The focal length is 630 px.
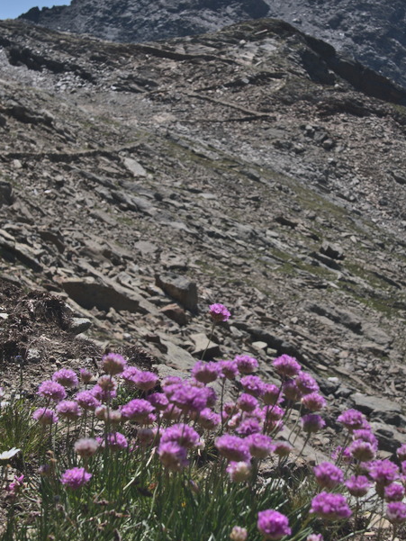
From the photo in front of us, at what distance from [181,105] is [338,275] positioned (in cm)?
1916

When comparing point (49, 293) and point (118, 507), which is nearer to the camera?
point (118, 507)

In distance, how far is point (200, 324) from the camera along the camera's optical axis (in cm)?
1194

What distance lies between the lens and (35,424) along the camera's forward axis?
5041mm

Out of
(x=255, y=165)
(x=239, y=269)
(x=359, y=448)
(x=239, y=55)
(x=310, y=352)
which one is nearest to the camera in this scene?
(x=359, y=448)

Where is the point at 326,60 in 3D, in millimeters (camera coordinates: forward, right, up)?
(46133, 9327, 15877)

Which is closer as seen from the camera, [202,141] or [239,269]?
[239,269]

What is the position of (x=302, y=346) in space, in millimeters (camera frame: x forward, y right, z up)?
(13285, 2118, -1586)

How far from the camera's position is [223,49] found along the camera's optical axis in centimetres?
4318

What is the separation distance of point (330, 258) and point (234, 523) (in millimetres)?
17653

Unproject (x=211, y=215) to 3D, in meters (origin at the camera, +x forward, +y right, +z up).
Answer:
(20.77, 0.28, 1.84)

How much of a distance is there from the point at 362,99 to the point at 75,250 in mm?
32064

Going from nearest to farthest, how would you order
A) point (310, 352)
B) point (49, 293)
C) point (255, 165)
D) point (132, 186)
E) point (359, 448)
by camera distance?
1. point (359, 448)
2. point (49, 293)
3. point (310, 352)
4. point (132, 186)
5. point (255, 165)

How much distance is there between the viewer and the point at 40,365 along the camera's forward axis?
22.0 feet

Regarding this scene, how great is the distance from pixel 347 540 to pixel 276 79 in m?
37.4

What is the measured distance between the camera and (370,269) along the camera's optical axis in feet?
69.7

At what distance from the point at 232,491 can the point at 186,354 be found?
21.1 feet

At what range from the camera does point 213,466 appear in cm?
413

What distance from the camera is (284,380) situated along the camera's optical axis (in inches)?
192

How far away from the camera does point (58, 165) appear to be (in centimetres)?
1939

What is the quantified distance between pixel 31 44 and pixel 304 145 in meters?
19.9

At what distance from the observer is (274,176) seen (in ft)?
92.3

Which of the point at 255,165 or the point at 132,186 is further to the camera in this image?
the point at 255,165
